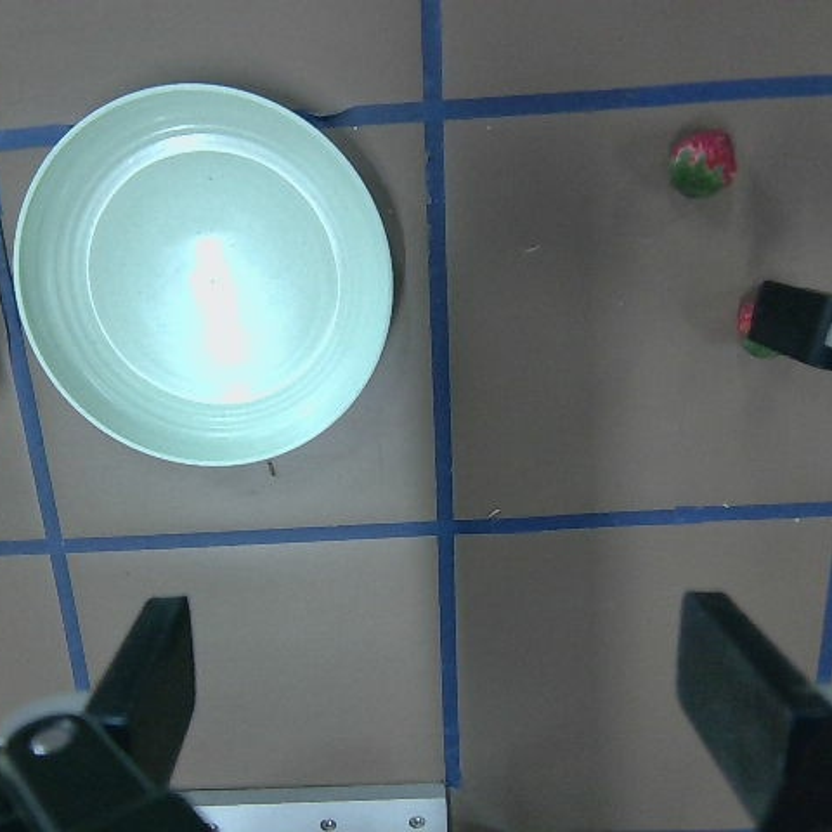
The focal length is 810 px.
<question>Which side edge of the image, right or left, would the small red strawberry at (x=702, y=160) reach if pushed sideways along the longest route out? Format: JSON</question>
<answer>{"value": "left"}</answer>
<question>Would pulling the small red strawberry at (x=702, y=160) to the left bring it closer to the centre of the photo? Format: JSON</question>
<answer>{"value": "yes"}</answer>
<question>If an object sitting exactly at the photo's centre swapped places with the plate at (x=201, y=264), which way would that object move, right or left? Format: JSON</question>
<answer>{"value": "left"}</answer>
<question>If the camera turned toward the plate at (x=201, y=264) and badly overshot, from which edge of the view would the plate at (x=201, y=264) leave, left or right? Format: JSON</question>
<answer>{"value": "right"}</answer>
